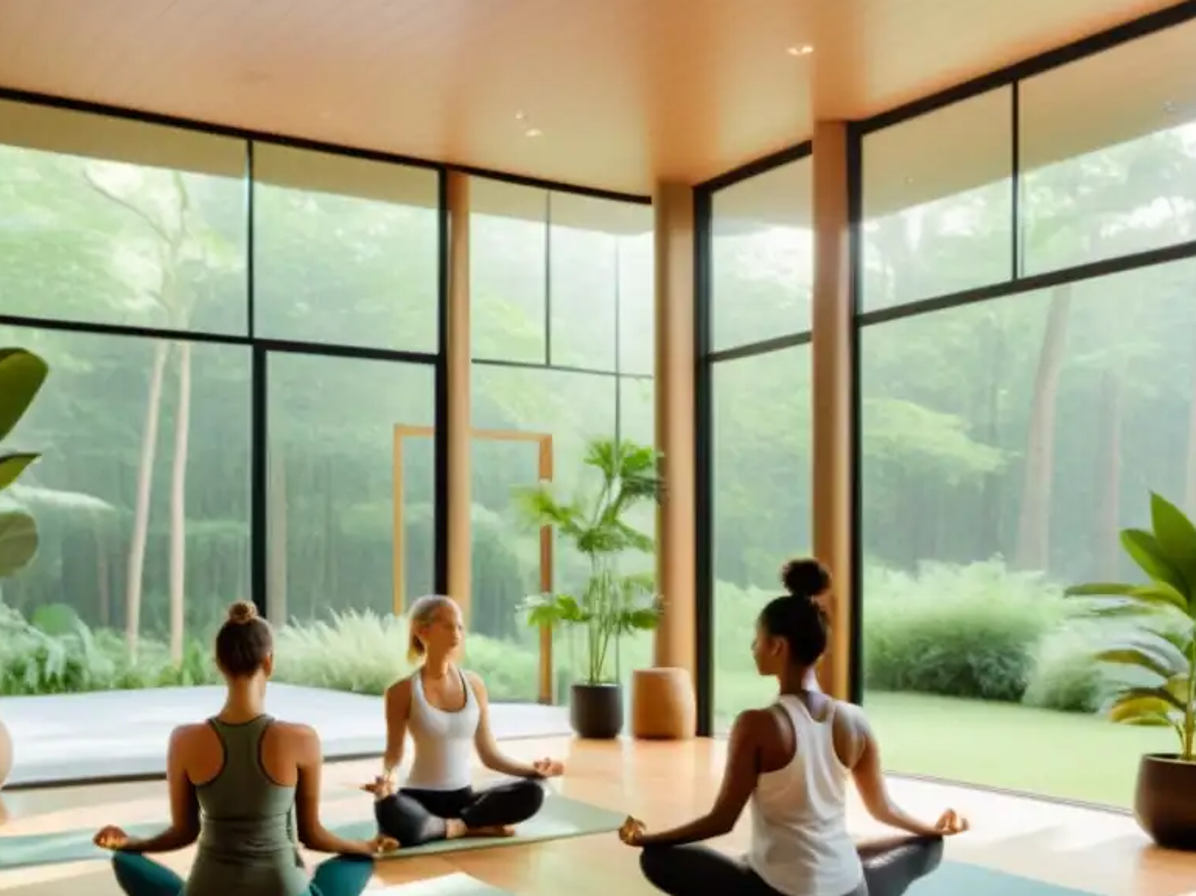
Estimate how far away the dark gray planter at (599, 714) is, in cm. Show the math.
Edges: (596, 682), (596, 739)
True span: about 32.7 cm
Span in the image = 739 - 682 = 57 px
Focal length: about 1410 px
Distance = focal length * true span / span in the image = 1410 * 32.7 / 57 = 808.9 cm
